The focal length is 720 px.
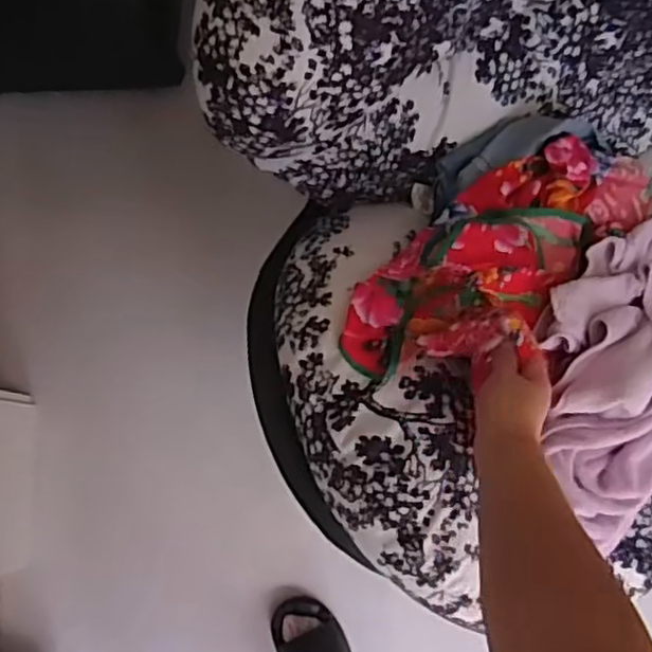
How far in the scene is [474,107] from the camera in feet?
2.738

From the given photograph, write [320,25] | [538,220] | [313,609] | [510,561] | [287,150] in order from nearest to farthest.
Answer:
[510,561]
[320,25]
[287,150]
[538,220]
[313,609]

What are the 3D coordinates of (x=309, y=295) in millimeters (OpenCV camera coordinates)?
(-18, -34, 803)

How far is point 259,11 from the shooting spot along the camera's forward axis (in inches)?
24.13

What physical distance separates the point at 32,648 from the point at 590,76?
1272 millimetres

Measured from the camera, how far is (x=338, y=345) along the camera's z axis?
0.776m

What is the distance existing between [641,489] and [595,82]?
498mm

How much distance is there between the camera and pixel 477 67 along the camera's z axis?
811 mm

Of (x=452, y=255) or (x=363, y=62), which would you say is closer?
(x=363, y=62)

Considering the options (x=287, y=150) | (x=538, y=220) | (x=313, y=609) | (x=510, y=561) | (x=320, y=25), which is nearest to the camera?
(x=510, y=561)

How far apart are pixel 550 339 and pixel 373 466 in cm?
23.0

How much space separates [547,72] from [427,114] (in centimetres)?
16.2

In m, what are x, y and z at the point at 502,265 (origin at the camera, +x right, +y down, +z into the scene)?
(0.189, -0.065, 0.756)

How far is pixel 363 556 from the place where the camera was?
78.4cm

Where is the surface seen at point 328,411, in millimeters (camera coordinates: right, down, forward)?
(4, 91, 771)

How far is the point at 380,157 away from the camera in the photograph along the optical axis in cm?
83.7

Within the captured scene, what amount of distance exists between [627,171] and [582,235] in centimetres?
11.6

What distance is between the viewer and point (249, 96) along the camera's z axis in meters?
0.645

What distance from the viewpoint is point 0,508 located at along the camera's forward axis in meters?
1.267

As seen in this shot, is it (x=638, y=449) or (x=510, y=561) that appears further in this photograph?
(x=638, y=449)

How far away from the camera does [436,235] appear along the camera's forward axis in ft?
2.577

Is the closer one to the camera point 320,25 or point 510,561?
point 510,561

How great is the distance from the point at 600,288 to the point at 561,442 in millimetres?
173
